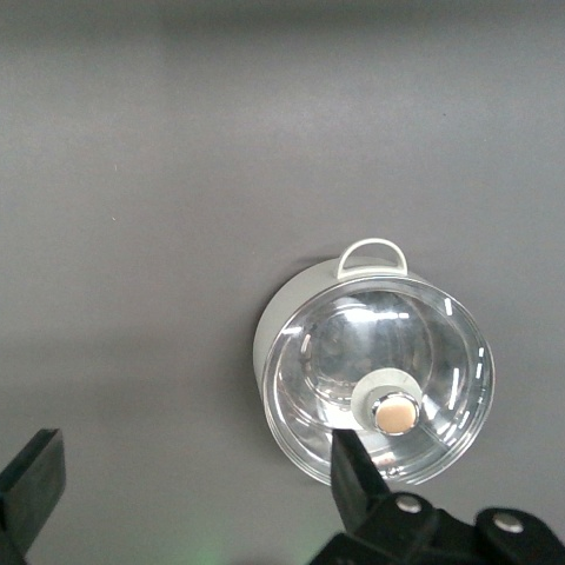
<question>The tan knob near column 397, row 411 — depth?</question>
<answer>approx. 419 millimeters</answer>
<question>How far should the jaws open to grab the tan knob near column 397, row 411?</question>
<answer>approx. 41 millimeters</answer>
